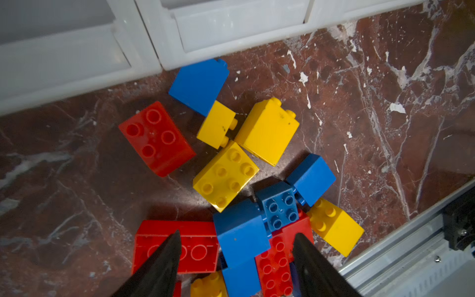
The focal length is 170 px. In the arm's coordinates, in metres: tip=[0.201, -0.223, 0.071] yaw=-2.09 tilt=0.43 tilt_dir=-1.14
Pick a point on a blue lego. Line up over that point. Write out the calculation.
Blue lego: pixel (241, 231)
Going straight down, the gripper lands at: (221, 207)
Gap right in the image: about 0.015 m
Gap up in the image: about -0.017 m
Image right, in the arm's axes = (cos(yaw), sin(yaw)) = (cos(-2.09), sin(-2.09)) = (-0.496, -0.868)
Image up, in the arm's axes = (-sin(yaw), cos(yaw)) = (0.868, -0.496)
Move = gap right * image right + gap up * image up = 0.015 * (-0.496, -0.868) + (-0.017) * (0.868, -0.496) = (-0.022, -0.005) m
Target = tip + move = (0.201, -0.223) + (-0.022, -0.005) = (0.179, -0.228) m
Distance to move = sqrt((-0.022)^2 + (-0.005)^2) = 0.023 m
Lined up before the move (within 0.02 m)? 0.023 >= 0.02, so no
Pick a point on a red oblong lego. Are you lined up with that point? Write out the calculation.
Red oblong lego: pixel (199, 252)
Going straight down, the gripper lands at: (221, 207)
Gap right in the image: about -0.018 m
Gap up in the image: about -0.035 m
Image right, in the arm's axes = (cos(yaw), sin(yaw)) = (cos(-2.09), sin(-2.09)) = (-0.496, -0.868)
Image up, in the arm's axes = (-sin(yaw), cos(yaw)) = (0.868, -0.496)
Move = gap right * image right + gap up * image up = -0.018 * (-0.496, -0.868) + (-0.035) * (0.868, -0.496) = (-0.021, 0.033) m
Target = tip + move = (0.201, -0.223) + (-0.021, 0.033) = (0.180, -0.190) m
Distance to move = sqrt((-0.021)^2 + 0.033^2) = 0.039 m
Lined up (within 0.02 m)? 0.039 >= 0.02, so no
